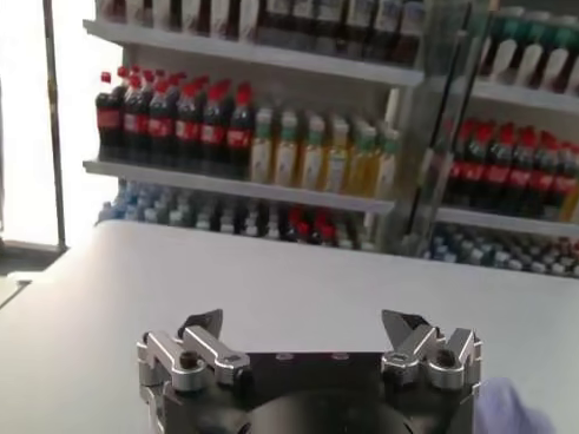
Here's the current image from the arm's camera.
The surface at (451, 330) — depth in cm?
45 cm
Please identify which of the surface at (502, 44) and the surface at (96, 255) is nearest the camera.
The surface at (96, 255)
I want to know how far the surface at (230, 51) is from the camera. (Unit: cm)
100 cm
